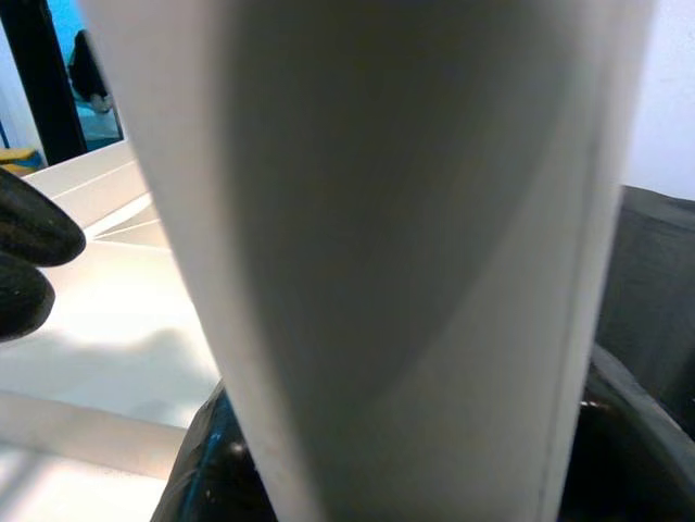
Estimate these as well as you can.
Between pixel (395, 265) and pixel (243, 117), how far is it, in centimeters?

Looks like 2.1 centimeters.

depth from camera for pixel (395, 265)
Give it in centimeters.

I'd say 4.5 centimeters.

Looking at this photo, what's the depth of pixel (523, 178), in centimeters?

Maybe 4.6 centimeters.

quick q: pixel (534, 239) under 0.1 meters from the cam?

Yep

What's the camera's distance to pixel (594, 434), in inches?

Depth: 2.4 inches.

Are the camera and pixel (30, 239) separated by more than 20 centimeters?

Nope

